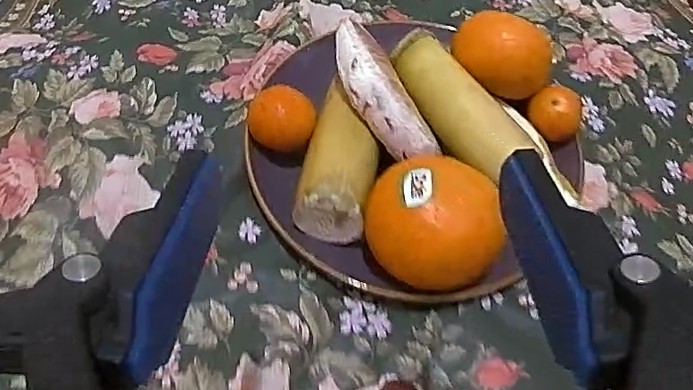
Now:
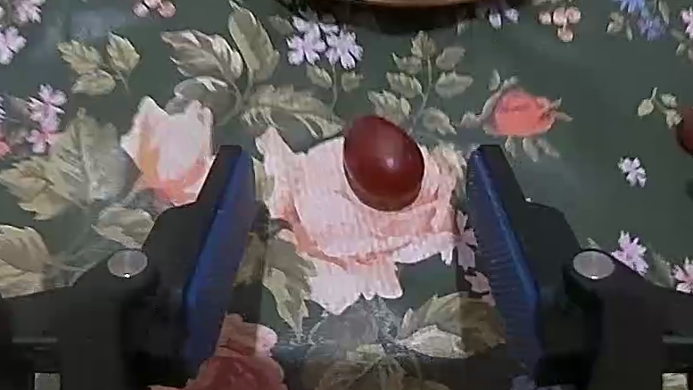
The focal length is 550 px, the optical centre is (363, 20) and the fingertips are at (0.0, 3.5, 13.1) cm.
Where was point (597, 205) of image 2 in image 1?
out of view
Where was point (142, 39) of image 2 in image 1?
[235, 308]
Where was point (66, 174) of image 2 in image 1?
out of view
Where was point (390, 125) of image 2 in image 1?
[409, 386]
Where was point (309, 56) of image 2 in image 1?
[355, 328]
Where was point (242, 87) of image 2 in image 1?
[309, 349]
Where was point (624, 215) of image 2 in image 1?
out of view
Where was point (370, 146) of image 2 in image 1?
out of view
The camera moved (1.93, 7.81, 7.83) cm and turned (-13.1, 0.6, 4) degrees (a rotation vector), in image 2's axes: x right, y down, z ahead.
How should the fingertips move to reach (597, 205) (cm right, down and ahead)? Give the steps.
Match in image 1: out of view, so can't triangulate
Depth ≈ 14.5 cm
Right of the camera ≈ 6.9 cm
Down from the camera ≈ 5.5 cm
From the fingertips = (right, down, depth) − fingertips = (6.9, 5.5, 14.5) − (0.0, 3.5, 13.1) = (6.9, 2.0, 1.4) cm
Between the fingers? no
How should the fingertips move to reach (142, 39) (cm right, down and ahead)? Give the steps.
Match in image 1: (235, 308)
Lens distortion: too large to triangulate
Depth ≈ 17.4 cm
Right of the camera ≈ -7.4 cm
Down from the camera ≈ 0.7 cm
From the fingertips = (right, down, depth) − fingertips = (-7.4, 0.7, 17.4) − (0.0, 3.5, 13.1) = (-7.4, -2.8, 4.3) cm
Between the fingers? no
